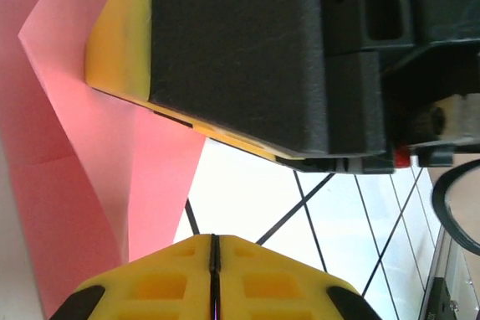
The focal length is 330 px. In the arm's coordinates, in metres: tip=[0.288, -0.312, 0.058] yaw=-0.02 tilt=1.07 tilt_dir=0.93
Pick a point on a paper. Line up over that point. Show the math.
Paper: at (70, 169)
Spot straight below the gripper: (122, 248)
Offset right in the image ≈ -0.025 m
Offset up in the image ≈ 0.027 m
Image right, in the arm's axes = (cos(yaw), sin(yaw)) = (cos(-0.02), sin(-0.02)) = (1.000, -0.020)
Image up, in the arm's axes = (-sin(yaw), cos(yaw)) = (0.020, 1.000)
Move = offset right × image right + offset up × image up = -0.025 × (1.000, -0.020) + 0.027 × (0.020, 1.000) = (-0.024, 0.028) m
New position = tip + move = (0.288, -0.312) + (-0.024, 0.028) = (0.264, -0.284) m
Length of the move = √((-0.024)² + 0.028²) = 0.037 m
Already lined up (within 0.02 m)? 0.037 ≥ 0.02, so no
